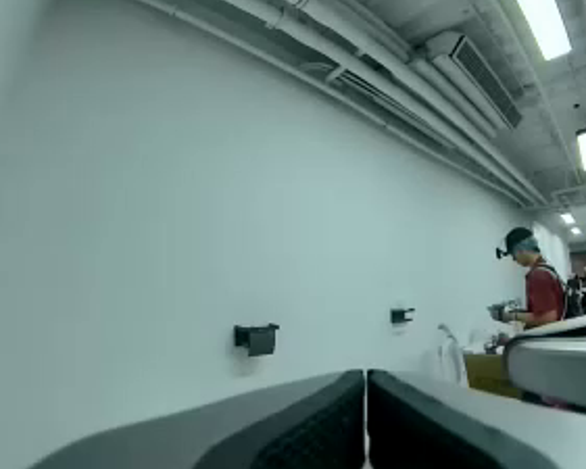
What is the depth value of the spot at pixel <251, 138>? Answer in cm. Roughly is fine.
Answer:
Roughly 159 centimetres.
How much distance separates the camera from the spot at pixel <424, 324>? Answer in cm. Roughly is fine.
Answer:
It's about 220 centimetres away.
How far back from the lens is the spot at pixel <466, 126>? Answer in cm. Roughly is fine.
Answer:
Approximately 210 centimetres.
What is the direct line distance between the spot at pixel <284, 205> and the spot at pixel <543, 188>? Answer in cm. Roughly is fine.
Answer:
Around 402 centimetres.
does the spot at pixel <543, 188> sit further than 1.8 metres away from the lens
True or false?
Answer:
True
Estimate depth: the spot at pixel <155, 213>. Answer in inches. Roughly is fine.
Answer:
That's 51 inches.
